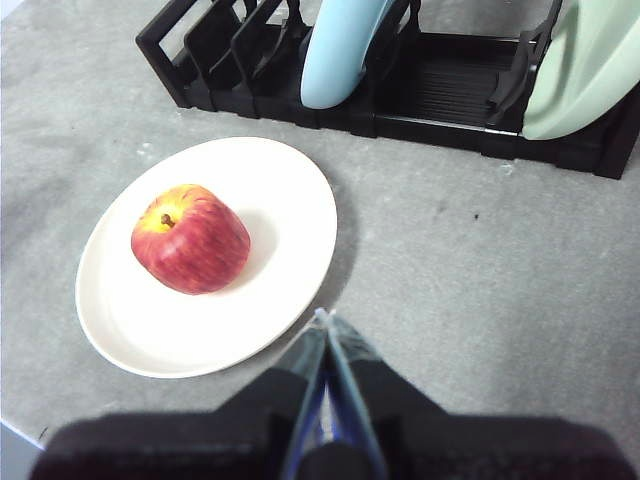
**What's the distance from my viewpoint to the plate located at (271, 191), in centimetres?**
36.1 cm or so.

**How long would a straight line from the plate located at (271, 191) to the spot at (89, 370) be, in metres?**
Around 0.185 m, point to point.

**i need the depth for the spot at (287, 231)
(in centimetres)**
It's roughly 33.9 cm from the lens.

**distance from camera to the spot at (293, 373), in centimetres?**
Maybe 9.3 cm.

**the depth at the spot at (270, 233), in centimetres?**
I'd estimate 34.5 cm.

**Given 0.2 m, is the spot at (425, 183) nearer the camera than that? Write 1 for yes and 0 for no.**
0

